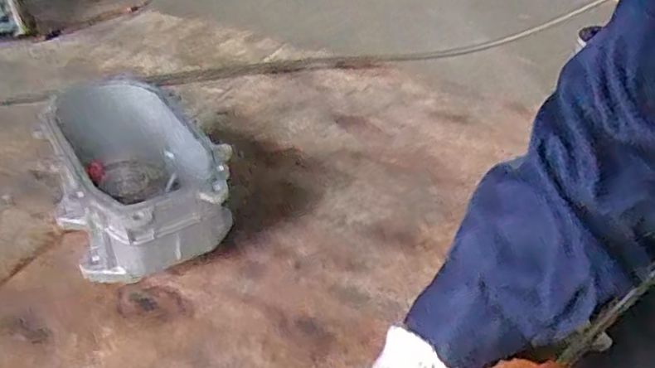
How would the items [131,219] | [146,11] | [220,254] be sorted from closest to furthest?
[131,219]
[220,254]
[146,11]

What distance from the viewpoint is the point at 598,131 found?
329mm

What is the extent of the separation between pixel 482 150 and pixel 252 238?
0.384m

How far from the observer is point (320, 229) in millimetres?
719

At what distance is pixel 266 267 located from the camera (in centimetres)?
66.2

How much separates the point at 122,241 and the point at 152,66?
557mm

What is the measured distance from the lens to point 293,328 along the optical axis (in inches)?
23.61

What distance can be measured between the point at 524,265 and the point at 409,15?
141.2 cm

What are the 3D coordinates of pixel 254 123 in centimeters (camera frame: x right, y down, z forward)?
(-11.4, -9.6, 90.1)

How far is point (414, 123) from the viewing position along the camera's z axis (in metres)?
0.922

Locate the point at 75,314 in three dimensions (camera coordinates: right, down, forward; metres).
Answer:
(-0.262, 0.136, 0.596)

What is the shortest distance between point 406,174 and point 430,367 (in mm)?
470

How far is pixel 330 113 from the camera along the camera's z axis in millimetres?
934

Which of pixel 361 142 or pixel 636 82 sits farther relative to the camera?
pixel 361 142

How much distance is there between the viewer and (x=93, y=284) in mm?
625

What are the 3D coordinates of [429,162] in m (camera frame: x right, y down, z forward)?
(0.149, -0.031, 0.838)

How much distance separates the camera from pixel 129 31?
3.697 ft

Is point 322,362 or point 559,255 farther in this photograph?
point 322,362

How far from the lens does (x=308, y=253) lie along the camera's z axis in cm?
68.2

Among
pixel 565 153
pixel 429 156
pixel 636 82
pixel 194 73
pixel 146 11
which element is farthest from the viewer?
pixel 146 11

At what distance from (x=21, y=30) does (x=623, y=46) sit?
1.098m

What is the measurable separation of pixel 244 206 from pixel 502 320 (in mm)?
449

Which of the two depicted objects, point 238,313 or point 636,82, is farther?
point 238,313
